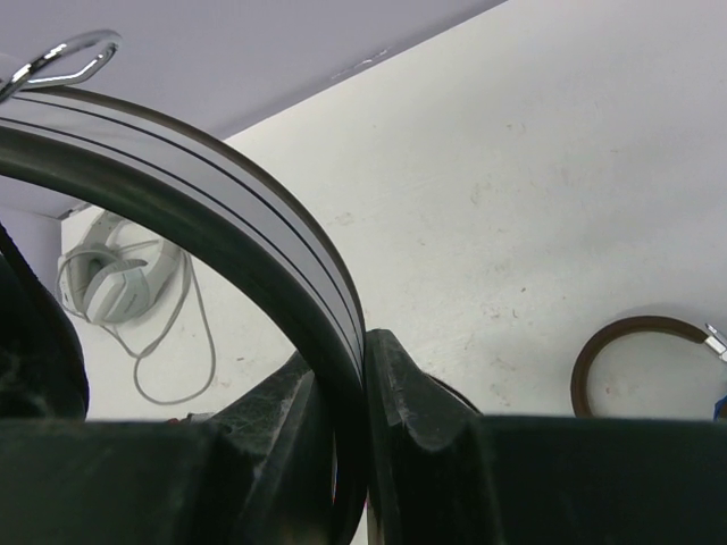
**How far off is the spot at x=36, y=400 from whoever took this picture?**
Approx. 149 mm.

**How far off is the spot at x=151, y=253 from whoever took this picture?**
Approx. 776 mm.

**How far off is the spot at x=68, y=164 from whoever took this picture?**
Approx. 76 mm.

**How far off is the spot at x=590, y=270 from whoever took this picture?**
Approx. 520 mm.

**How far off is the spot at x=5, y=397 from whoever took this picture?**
Approx. 143 mm.

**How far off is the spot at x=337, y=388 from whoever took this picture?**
Approx. 96 mm.

